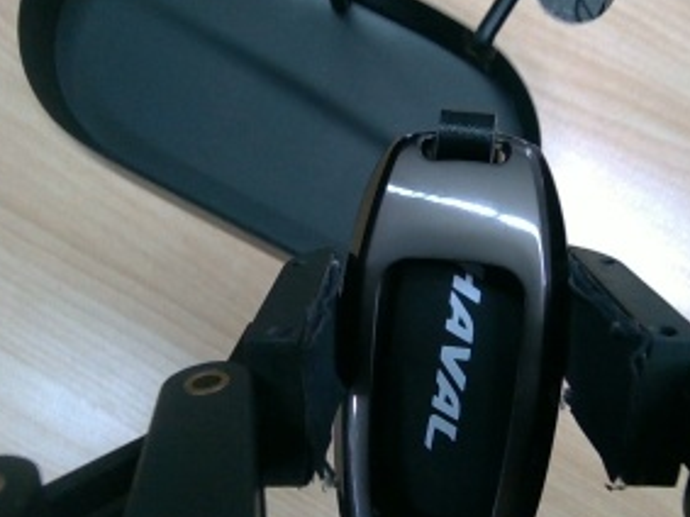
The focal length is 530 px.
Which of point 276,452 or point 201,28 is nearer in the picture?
point 276,452

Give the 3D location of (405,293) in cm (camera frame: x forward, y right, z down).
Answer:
(8.3, 1.0, 0.6)

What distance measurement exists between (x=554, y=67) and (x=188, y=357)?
0.902 feet

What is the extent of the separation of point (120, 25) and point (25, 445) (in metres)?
0.255

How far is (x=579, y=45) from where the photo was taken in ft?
0.979

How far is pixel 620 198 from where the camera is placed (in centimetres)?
29.5

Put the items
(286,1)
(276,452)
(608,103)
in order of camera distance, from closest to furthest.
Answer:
(276,452) < (608,103) < (286,1)

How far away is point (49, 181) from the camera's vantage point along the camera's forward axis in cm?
33.3

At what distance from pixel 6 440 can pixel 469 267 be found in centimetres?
35.1

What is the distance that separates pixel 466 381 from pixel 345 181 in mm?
239

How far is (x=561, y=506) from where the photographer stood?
11.67 inches

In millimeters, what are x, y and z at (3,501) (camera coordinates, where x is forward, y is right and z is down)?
(54, -32, 23)

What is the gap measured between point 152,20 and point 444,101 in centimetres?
18.0

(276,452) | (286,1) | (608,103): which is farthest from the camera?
(286,1)

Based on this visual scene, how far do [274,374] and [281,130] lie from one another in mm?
264

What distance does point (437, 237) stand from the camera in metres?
0.079

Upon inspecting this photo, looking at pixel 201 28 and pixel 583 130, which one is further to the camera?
pixel 201 28

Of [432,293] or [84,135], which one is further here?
[84,135]

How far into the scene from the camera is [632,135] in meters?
0.294

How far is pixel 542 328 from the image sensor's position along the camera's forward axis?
0.258 feet

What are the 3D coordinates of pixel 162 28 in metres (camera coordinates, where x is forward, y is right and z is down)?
(0.326, -0.107, -0.137)

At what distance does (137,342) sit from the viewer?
0.326m

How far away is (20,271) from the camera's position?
0.335m
